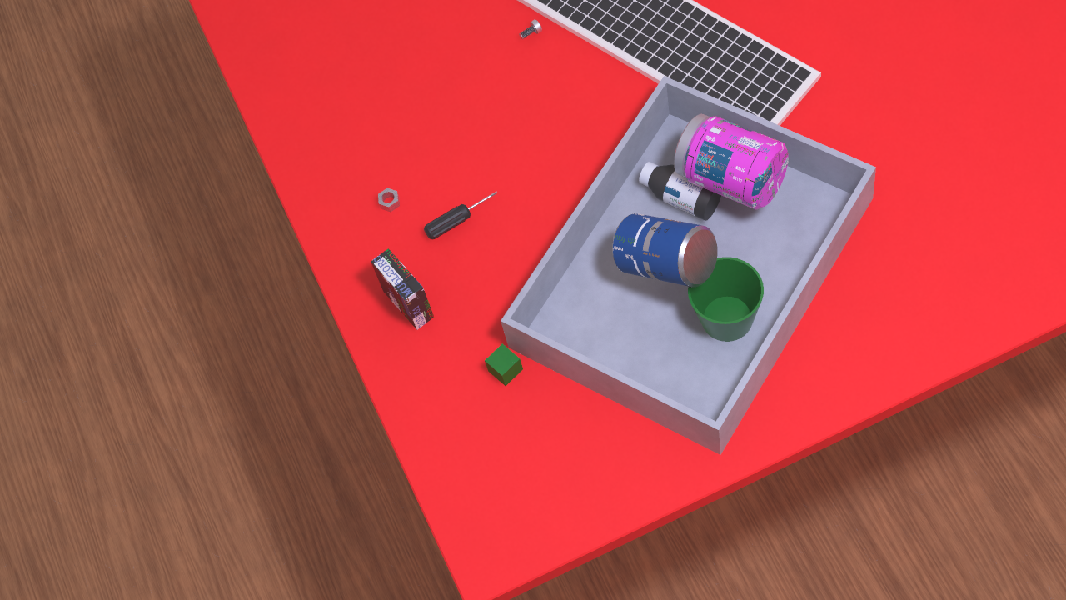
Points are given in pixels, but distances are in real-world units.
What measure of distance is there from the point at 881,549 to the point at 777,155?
0.900 metres

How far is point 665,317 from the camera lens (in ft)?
7.214

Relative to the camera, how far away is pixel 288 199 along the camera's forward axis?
235.0 cm

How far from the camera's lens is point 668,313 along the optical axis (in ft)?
7.221

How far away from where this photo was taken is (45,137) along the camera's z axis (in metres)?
3.364

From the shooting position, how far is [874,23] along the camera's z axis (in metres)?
2.366

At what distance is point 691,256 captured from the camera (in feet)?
6.830

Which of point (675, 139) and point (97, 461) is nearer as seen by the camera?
point (675, 139)

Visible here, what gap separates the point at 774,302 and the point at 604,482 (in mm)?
314

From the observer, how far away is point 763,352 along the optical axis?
2081 mm

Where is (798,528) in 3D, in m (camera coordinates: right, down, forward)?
(0.424, 0.365, 2.828)

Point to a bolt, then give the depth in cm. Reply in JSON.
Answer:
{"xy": [531, 29], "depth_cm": 241.5}

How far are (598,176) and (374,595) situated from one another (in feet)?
3.159

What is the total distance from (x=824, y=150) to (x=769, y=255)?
14.7 cm

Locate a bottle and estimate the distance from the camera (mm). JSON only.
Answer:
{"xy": [679, 191], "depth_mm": 2230}

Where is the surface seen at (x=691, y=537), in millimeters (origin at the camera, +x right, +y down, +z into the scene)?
(255, 381, 2843)

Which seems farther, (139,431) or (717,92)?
(139,431)

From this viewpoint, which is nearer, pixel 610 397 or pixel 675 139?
pixel 610 397

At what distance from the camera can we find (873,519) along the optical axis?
2.820 meters
